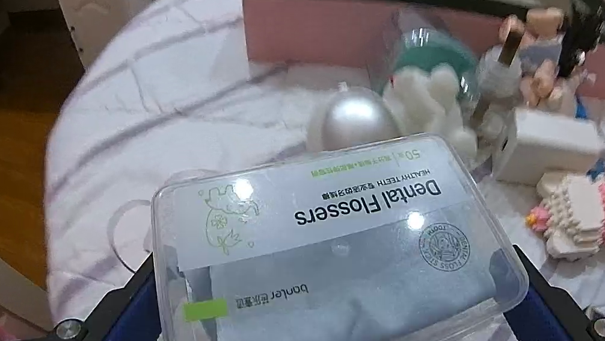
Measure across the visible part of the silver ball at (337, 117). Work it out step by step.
Physical span ≈ 3.3 cm
Opposite edges: (309, 123), (386, 107)
Apparent span = sqrt((386 - 309)^2 + (123 - 107)^2) = 79 px
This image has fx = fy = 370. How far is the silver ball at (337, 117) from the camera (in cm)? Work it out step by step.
Distance = focal length * physical span / apparent span = 370 * 3.3 / 79 = 15.5 cm
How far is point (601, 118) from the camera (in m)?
0.221
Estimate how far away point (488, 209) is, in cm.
9.7
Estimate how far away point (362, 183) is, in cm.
9.9
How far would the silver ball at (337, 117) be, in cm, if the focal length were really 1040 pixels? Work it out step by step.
Distance = focal length * physical span / apparent span = 1040 * 3.3 / 79 = 43.4 cm
